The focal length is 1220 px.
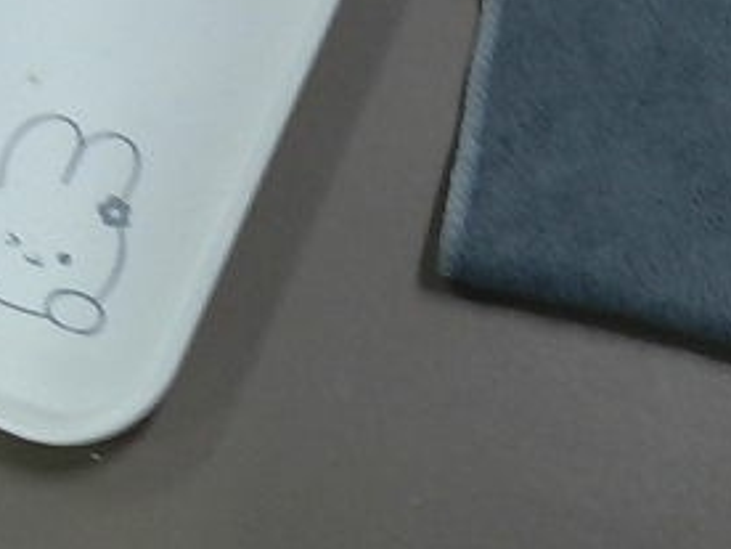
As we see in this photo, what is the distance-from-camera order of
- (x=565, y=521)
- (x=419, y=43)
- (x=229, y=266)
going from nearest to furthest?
(x=565, y=521) → (x=229, y=266) → (x=419, y=43)

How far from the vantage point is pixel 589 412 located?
1.144ft

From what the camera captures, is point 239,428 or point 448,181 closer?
point 239,428

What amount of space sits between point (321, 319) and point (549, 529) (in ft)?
0.287

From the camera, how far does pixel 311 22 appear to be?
1.284ft

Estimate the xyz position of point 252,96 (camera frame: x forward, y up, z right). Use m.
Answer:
(0.383, 0.054, -0.035)

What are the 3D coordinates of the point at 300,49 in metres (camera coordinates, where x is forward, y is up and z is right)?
(0.384, 0.069, -0.020)

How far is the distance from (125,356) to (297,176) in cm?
7.6

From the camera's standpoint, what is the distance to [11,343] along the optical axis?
0.355 metres

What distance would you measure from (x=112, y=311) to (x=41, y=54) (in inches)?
3.59

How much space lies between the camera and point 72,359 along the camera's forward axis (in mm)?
353

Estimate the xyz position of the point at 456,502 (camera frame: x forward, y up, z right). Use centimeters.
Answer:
(34.0, -6.3, 2.5)

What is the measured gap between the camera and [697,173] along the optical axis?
364 millimetres

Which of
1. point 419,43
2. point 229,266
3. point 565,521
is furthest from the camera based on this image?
point 419,43

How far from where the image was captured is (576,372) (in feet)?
1.158

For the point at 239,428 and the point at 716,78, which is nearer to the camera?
the point at 239,428

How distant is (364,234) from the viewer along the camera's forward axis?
0.368m

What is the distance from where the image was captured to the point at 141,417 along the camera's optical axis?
348 millimetres

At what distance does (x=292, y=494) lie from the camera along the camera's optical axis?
1.117 ft

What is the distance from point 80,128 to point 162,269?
0.179 ft

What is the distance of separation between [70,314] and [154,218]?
0.127 feet

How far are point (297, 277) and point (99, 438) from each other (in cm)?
7.6
